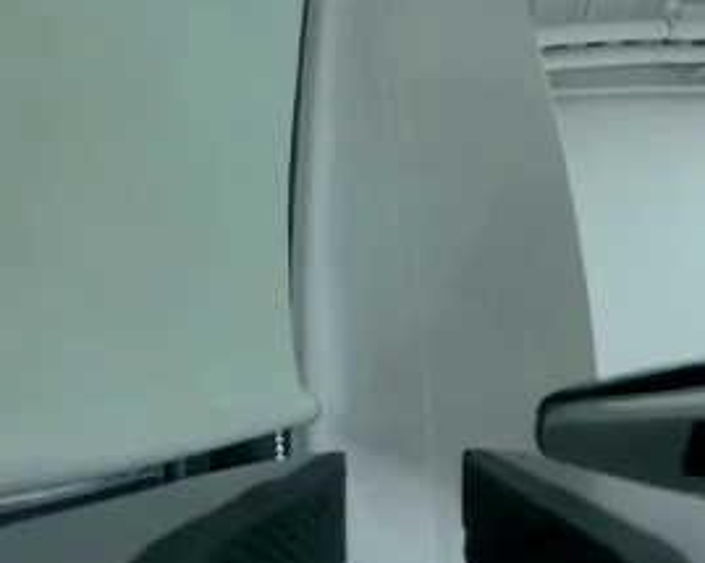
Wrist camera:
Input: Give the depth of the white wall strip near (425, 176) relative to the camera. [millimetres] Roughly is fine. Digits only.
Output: 304
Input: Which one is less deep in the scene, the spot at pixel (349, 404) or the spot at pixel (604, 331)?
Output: spot at pixel (349, 404)
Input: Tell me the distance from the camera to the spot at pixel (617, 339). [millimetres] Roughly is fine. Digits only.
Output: 1579
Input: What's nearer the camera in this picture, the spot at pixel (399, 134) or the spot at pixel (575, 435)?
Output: spot at pixel (575, 435)
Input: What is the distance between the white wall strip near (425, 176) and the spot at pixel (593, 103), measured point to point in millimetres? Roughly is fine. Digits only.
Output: 2144
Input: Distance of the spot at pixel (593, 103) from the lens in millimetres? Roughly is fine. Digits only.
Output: 1795
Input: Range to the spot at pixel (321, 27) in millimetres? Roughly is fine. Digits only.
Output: 372
